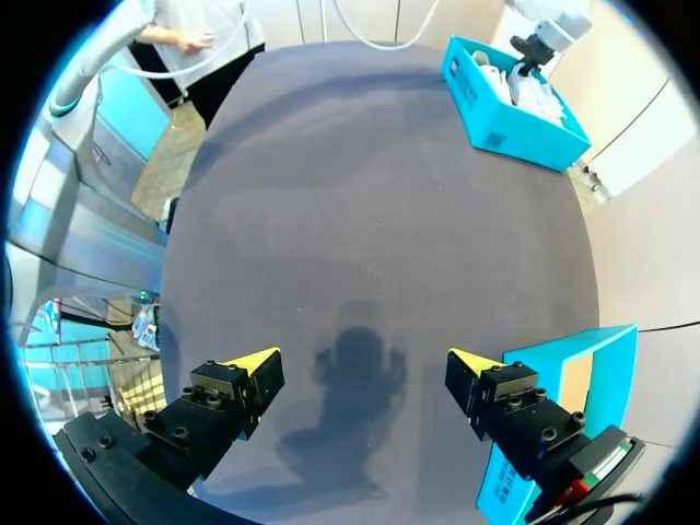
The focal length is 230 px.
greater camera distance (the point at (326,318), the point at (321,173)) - the point at (321,173)
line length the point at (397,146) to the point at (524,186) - 11.4 in
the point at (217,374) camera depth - 2.5 in
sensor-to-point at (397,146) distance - 15.7 in
